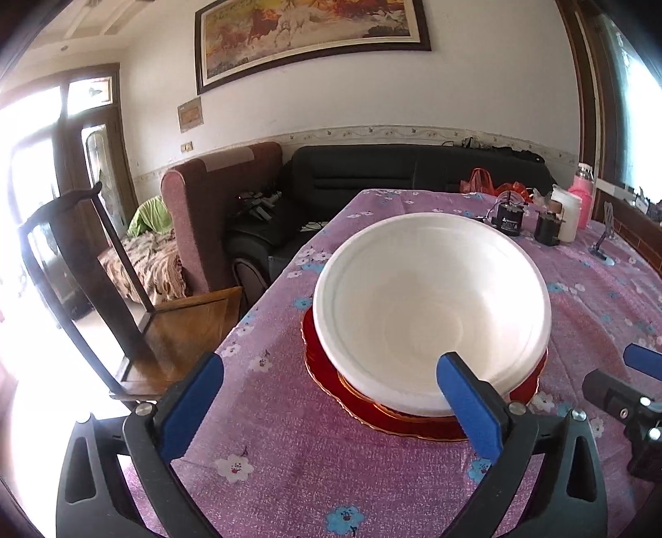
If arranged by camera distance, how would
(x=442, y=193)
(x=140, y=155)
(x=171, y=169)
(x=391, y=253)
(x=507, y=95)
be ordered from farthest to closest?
(x=140, y=155) > (x=507, y=95) > (x=171, y=169) > (x=442, y=193) > (x=391, y=253)

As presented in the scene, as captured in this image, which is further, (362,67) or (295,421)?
(362,67)

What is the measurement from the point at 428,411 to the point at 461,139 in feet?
6.101

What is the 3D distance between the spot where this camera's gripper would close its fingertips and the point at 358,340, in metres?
0.030

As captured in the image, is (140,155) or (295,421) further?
(140,155)

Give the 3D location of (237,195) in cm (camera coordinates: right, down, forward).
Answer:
(-51.9, -46.6, 130.7)

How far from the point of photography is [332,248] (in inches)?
15.18

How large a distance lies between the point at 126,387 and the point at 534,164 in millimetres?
2233

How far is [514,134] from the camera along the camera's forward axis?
122.6cm

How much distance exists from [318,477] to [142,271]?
1.772 m

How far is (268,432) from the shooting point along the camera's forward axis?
6.13 inches

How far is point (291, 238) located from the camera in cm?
136.8

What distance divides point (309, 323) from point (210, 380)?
0.377ft

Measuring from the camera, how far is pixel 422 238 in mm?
193

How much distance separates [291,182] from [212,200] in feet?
2.144

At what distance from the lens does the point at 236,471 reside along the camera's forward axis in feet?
0.415

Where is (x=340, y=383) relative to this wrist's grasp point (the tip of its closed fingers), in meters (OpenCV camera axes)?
(0.007, 0.034, 0.026)

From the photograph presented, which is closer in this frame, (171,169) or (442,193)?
(442,193)

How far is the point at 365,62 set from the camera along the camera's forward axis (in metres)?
1.274

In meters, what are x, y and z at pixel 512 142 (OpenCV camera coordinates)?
(1.295, -0.965, 1.261)

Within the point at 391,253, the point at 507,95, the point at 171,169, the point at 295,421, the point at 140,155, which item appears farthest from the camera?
the point at 140,155

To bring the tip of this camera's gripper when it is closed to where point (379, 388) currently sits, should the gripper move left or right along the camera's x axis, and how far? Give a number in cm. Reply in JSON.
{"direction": "right", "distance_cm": 2.5}

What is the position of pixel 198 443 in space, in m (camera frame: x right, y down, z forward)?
(-0.098, 0.123, 0.142)

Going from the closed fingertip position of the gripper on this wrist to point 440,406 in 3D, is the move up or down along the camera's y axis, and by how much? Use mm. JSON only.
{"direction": "down", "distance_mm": 25}

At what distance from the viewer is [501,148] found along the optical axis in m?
1.272

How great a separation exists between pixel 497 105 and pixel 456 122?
370 mm

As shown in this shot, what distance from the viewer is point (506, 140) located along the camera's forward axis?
127.4 centimetres
